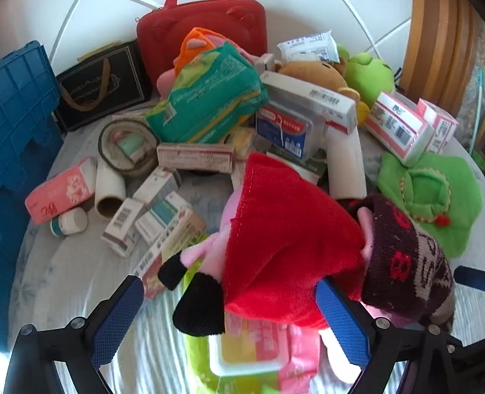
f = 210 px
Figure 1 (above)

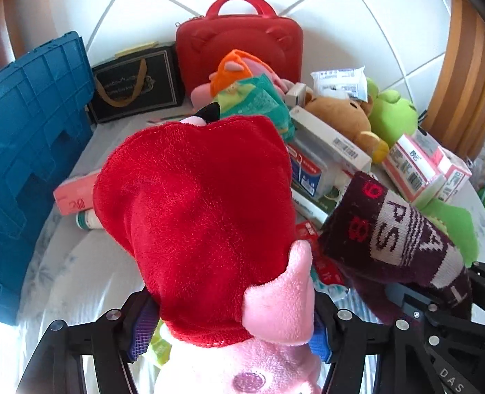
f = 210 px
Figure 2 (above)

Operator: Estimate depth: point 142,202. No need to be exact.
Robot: 3 in.
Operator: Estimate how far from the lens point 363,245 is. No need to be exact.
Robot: 5 in.
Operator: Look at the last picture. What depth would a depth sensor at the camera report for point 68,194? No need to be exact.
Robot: 10 in.
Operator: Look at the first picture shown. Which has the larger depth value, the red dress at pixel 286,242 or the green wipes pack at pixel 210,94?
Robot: The green wipes pack.
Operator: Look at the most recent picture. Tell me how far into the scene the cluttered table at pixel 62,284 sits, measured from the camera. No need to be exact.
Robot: 8 in.
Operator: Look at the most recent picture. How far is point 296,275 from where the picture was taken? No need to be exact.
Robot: 3 in.
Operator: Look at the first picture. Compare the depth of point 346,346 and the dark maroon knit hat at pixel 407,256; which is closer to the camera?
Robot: Point 346,346.
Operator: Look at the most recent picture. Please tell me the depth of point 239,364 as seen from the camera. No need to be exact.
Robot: 3 in.
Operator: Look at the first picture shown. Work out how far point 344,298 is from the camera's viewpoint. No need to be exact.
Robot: 3 in.
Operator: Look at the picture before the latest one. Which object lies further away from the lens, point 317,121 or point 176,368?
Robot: Point 317,121.
